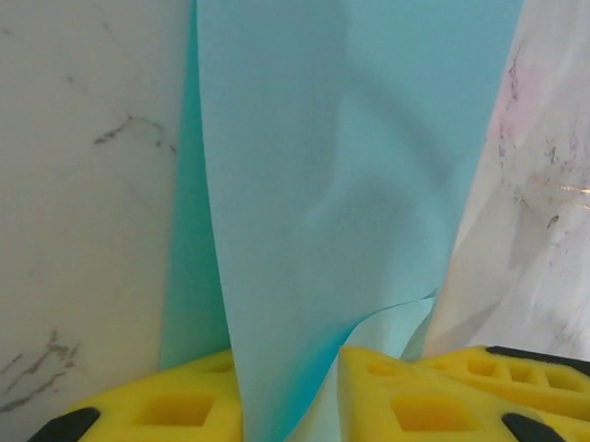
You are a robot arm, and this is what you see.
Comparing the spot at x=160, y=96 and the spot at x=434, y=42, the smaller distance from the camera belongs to the spot at x=160, y=96.
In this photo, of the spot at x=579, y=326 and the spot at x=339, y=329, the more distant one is the spot at x=579, y=326.
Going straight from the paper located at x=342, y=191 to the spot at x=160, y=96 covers 46 mm.
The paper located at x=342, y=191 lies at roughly 96 mm from the camera.
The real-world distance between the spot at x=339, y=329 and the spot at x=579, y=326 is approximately 326 mm.
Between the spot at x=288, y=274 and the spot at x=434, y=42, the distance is 66 mm.
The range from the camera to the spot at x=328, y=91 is 85 mm.
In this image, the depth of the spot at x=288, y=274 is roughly 90 mm.
